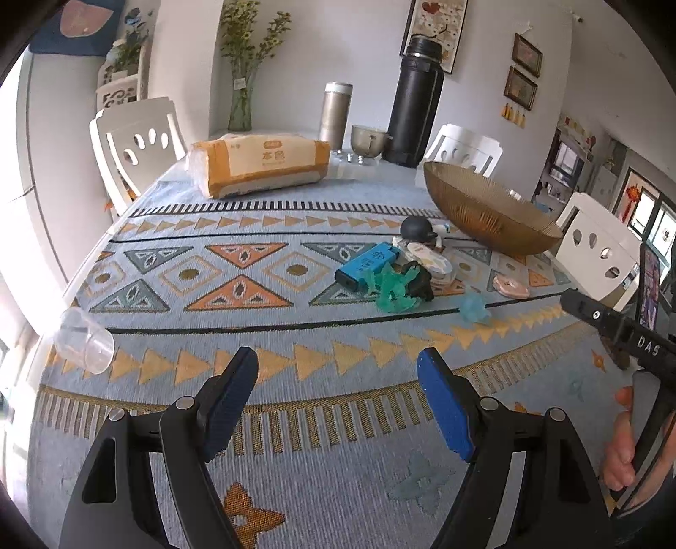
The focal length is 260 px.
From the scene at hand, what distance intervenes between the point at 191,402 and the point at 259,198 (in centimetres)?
31.4

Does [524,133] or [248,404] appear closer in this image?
[248,404]

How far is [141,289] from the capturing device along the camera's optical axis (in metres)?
0.18

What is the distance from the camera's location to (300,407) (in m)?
0.14

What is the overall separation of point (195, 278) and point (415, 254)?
0.21 meters

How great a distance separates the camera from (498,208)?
43.6 centimetres

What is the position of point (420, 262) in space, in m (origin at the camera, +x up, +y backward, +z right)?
(0.019, -0.251, 0.086)

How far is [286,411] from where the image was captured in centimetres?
13.3

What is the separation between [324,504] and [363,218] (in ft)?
1.02

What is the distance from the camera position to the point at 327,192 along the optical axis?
1.268 feet

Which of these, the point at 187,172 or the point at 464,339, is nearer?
the point at 464,339

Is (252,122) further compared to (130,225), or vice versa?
(252,122)

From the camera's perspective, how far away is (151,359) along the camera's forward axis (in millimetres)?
136

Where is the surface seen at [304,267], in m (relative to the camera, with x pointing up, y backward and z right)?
(0.014, -0.237, -0.028)

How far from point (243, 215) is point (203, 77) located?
27.59 inches

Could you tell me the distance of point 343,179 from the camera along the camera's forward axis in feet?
1.48

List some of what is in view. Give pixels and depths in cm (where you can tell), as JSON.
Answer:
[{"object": "blue lighter", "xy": [366, 265], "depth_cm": 23.2}, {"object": "teal toy", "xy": [393, 292], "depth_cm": 20.8}, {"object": "clear plastic cup", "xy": [85, 342]}, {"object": "tissue pack", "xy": [258, 167], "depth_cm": 31.9}]

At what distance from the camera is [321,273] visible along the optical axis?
9.19 inches
